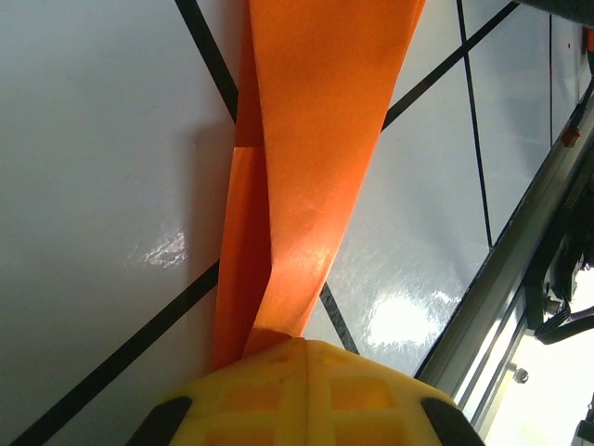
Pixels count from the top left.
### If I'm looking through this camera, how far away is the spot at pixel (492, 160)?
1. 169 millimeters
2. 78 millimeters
1

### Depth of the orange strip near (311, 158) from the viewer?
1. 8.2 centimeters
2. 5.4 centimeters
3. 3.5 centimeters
1

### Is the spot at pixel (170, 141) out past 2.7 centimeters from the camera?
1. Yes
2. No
1

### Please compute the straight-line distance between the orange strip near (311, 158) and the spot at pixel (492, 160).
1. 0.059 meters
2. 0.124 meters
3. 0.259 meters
2

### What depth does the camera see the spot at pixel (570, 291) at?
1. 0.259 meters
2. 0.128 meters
1

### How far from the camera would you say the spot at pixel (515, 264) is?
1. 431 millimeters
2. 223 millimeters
2

